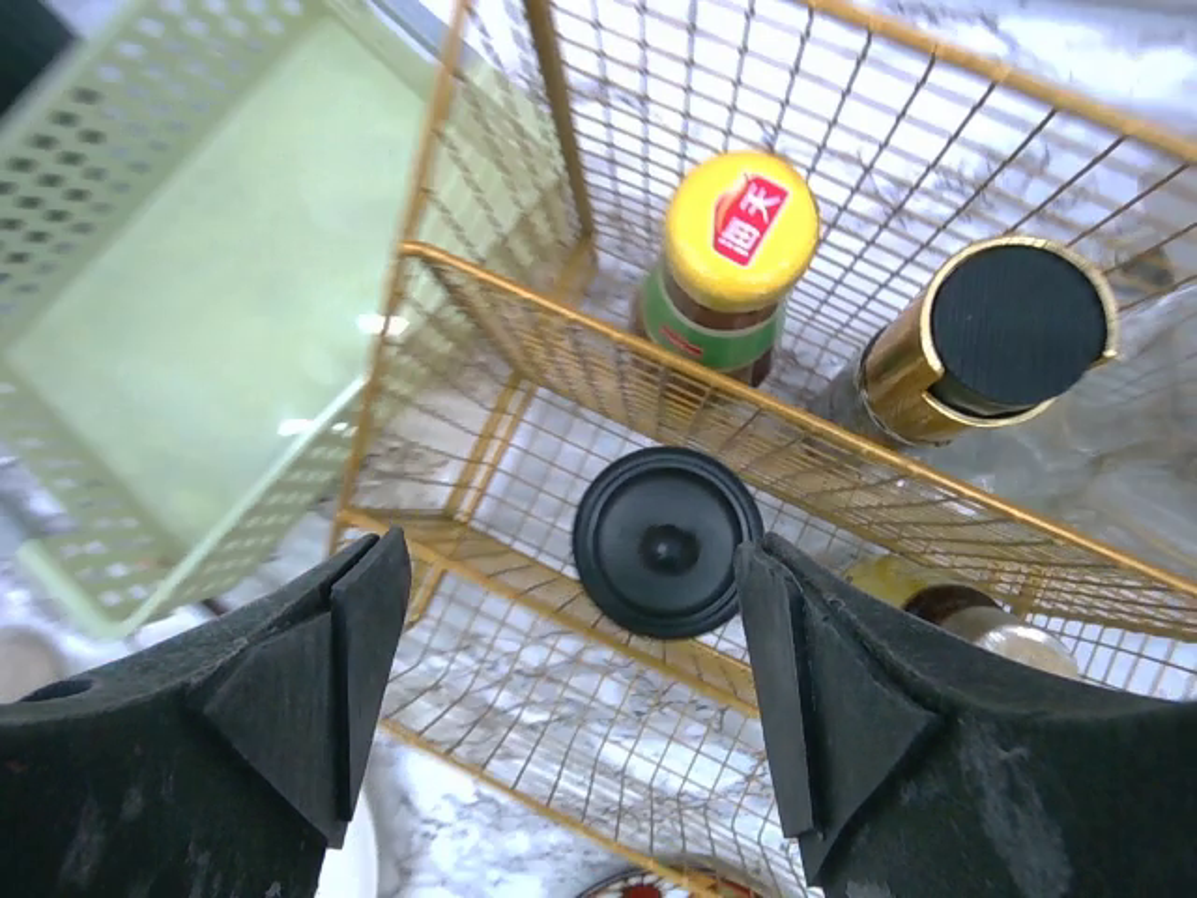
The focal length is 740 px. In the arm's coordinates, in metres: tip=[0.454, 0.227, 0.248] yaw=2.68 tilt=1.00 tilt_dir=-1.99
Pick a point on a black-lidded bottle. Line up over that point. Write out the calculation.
Black-lidded bottle: pixel (668, 539)
Spot straight below the gripper: (608, 549)
Offset right in the picture ≈ 0.020 m
Offset up in the picture ≈ 0.002 m
Picture right, in the arm's axes = (cos(yaw), sin(yaw)) = (cos(2.68), sin(2.68)) = (-0.895, 0.445)
Picture up, in the arm's axes = (-sin(yaw), cos(yaw)) = (-0.445, -0.895)
Move = offset right * picture right + offset up * picture up = 0.020 * (-0.895, 0.445) + 0.002 * (-0.445, -0.895) = (-0.019, 0.007) m
Goal = tip + move = (0.454, 0.227) + (-0.019, 0.007) = (0.435, 0.234) m
Length of the move = sqrt((-0.019)^2 + 0.007^2) = 0.02025 m
Lined up before moving (within 0.02 m)? 0.02025 >= 0.02, so no
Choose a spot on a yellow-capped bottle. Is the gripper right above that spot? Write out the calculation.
Yellow-capped bottle: pixel (741, 234)
Spot straight below the gripper: (608, 549)
Offset right in the picture ≈ 0.037 m
Offset up in the picture ≈ 0.065 m
Picture right, in the arm's axes = (cos(yaw), sin(yaw)) = (cos(2.68), sin(2.68)) = (-0.895, 0.445)
Picture up, in the arm's axes = (-sin(yaw), cos(yaw)) = (-0.445, -0.895)
Move = offset right * picture right + offset up * picture up = 0.037 * (-0.895, 0.445) + 0.065 * (-0.445, -0.895) = (-0.062, -0.042) m
Goal = tip + move = (0.454, 0.227) + (-0.062, -0.042) = (0.392, 0.185) m
Length of the move = sqrt((-0.062)^2 + (-0.042)^2) = 0.075 m
Lined up (within 0.02 m)? 0.075 >= 0.02, so no
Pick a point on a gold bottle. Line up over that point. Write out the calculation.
Gold bottle: pixel (1010, 328)
Spot straight below the gripper: (608, 549)
Offset right in the picture ≈ 0.099 m
Offset up in the picture ≈ 0.048 m
Picture right, in the arm's axes = (cos(yaw), sin(yaw)) = (cos(2.68), sin(2.68)) = (-0.895, 0.445)
Picture up, in the arm's axes = (-sin(yaw), cos(yaw)) = (-0.445, -0.895)
Move = offset right * picture right + offset up * picture up = 0.099 * (-0.895, 0.445) + 0.048 * (-0.445, -0.895) = (-0.110, 0.001) m
Goal = tip + move = (0.454, 0.227) + (-0.110, 0.001) = (0.344, 0.228) m
Length of the move = sqrt((-0.110)^2 + 0.001^2) = 0.110 m
Lined up before moving (within 0.02 m)? 0.110 >= 0.02, so no
